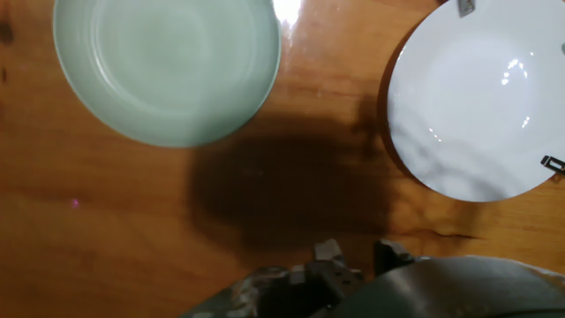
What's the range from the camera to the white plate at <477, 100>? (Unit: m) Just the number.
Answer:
0.401
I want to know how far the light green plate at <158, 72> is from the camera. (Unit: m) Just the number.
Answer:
0.397
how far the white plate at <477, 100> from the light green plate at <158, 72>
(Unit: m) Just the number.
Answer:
0.318
